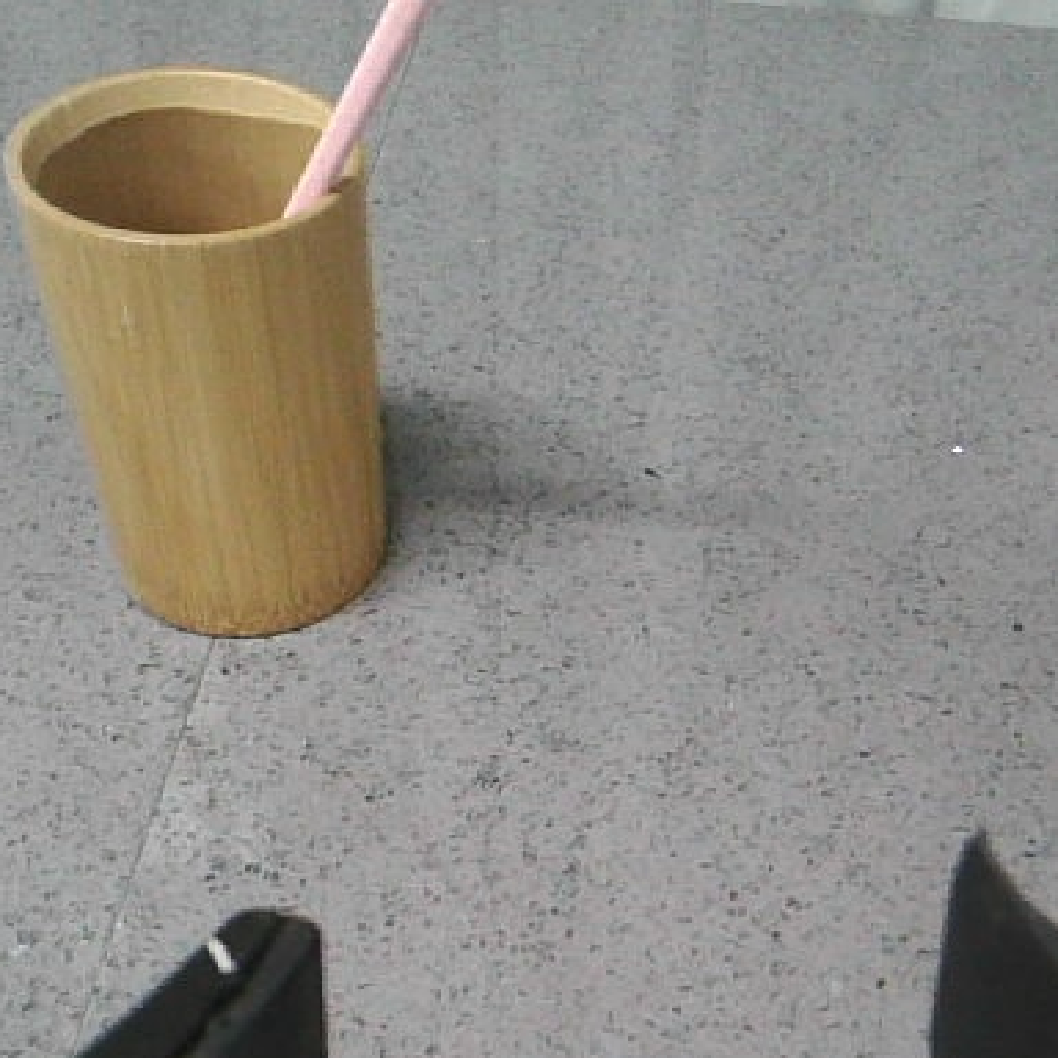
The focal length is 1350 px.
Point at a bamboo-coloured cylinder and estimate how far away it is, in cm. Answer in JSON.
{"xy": [210, 315], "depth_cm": 31.0}
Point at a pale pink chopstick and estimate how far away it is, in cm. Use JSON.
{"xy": [389, 45], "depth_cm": 28.4}
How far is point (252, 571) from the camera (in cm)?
37.3
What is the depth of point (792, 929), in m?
0.34
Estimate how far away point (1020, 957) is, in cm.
9.8
